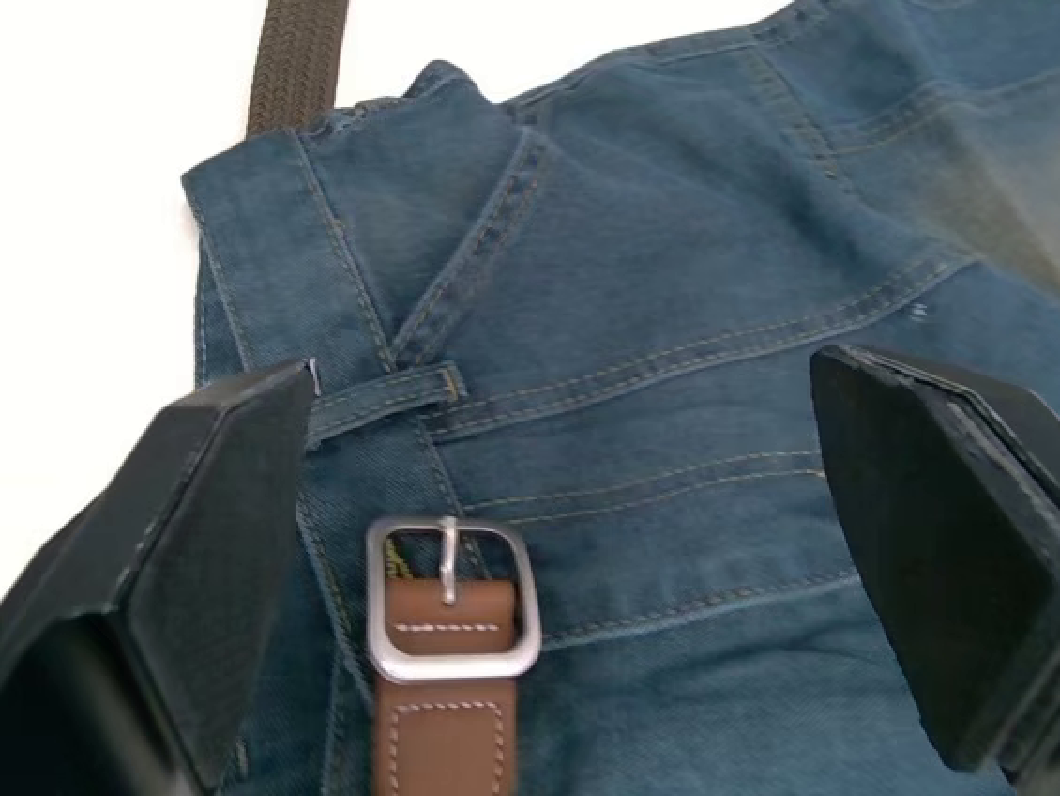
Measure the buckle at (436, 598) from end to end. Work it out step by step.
Physical size ≈ 3.4 cm
Edges: (369, 600), (536, 597)
Size in pixels = sqrt((536 - 369)^2 + (600 - 597)^2) = 167 px
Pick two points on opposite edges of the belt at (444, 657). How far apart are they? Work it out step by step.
Physical size ≈ 3.2 cm
Edges: (372, 657), (535, 657)
Size in pixels = 535 - 372 = 163 px
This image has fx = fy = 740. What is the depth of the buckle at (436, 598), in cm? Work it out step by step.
Depth = focal length * physical size / size in pixels = 740 * 3.4 / 167 = 15.1 cm
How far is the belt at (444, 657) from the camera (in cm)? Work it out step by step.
Depth = focal length * physical size / size in pixels = 740 * 3.2 / 163 = 14.5 cm
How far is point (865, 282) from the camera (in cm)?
23.9
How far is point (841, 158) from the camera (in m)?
0.267
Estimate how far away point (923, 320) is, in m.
0.235
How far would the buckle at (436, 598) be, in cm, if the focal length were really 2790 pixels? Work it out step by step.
Depth = focal length * physical size / size in pixels = 2790 * 3.4 / 167 = 56.8 cm
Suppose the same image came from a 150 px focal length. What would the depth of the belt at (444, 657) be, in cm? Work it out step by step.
Depth = focal length * physical size / size in pixels = 150 * 3.2 / 163 = 2.9 cm
